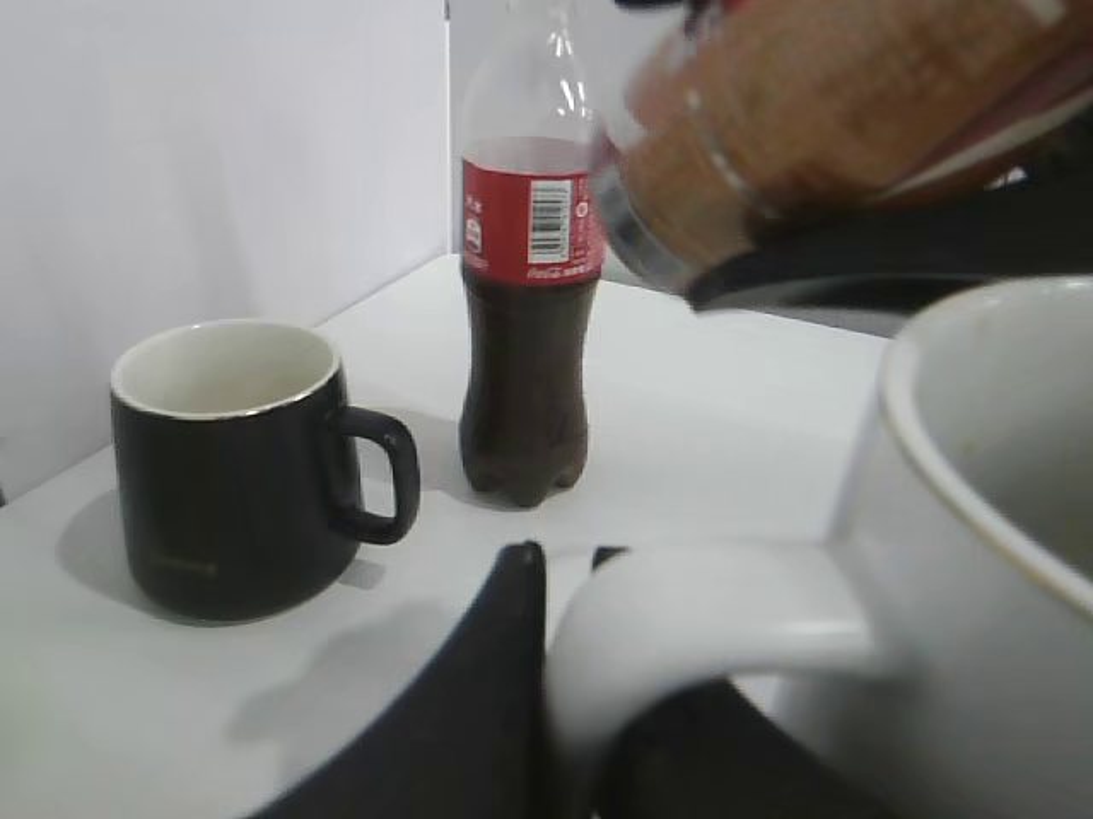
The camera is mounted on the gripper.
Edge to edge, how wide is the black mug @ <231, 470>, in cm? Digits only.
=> 10.7
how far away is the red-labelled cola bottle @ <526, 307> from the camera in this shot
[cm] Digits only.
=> 35.1
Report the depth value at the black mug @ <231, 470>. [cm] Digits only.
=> 29.5
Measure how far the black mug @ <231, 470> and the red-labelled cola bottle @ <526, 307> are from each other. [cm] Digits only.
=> 13.2
